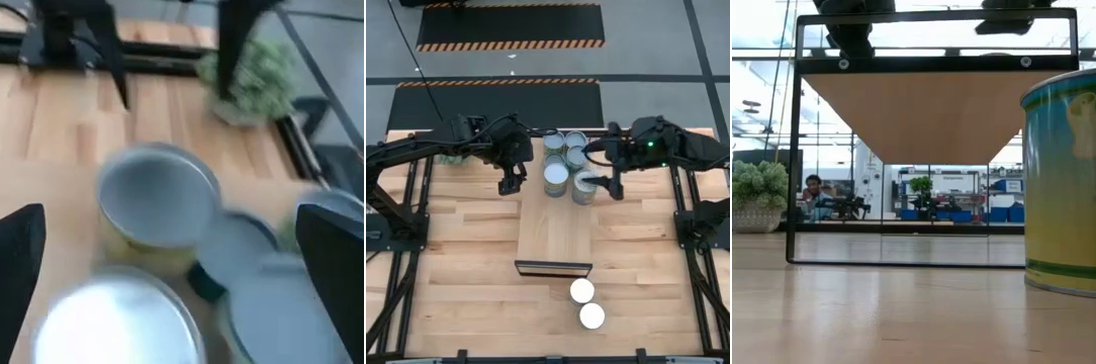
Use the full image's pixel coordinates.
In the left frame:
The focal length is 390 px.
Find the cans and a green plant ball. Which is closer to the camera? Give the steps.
Cans: pixel (158, 199), depth ≈ 21.3 cm
Green plant ball: pixel (257, 76), depth ≈ 52.9 cm
Comparison: 21.3 < 52.9
Closer to the camera: cans
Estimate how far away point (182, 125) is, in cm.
60.9
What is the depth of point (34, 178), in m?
0.326
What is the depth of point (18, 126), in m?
0.561
